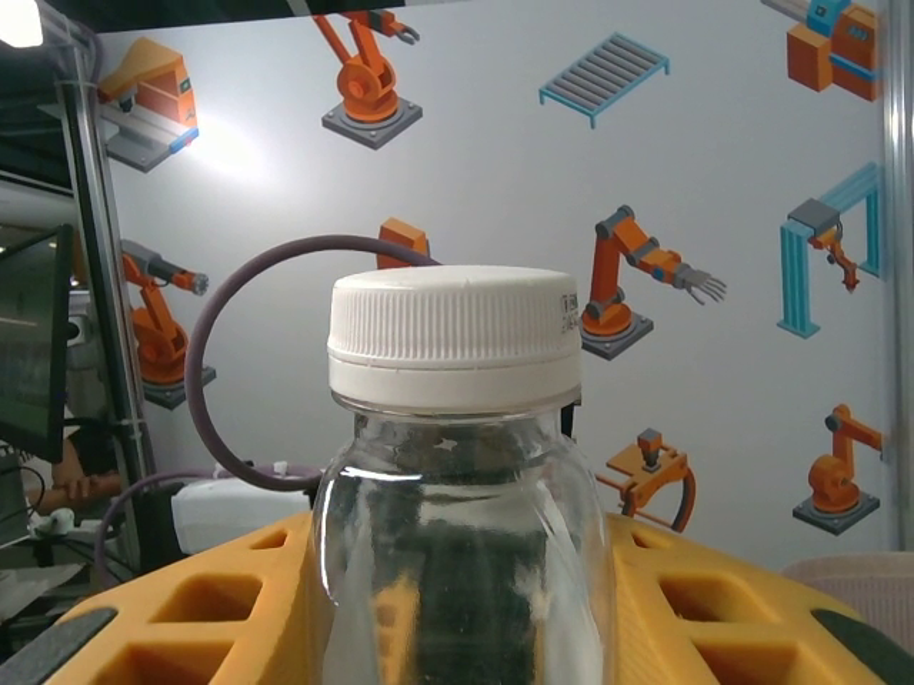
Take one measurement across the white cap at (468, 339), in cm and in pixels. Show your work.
Physical size: about 3.7 cm
Edge pixels: (329, 339), (579, 339)
Size in pixels = 579 - 329 = 250 px
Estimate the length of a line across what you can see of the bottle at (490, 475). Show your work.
Physical size: about 4.0 cm
Edge pixels: (326, 475), (591, 475)
Size in pixels = 591 - 326 = 265 px
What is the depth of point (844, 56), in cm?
71.7
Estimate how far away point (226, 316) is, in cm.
71.5
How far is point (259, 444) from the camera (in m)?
0.73
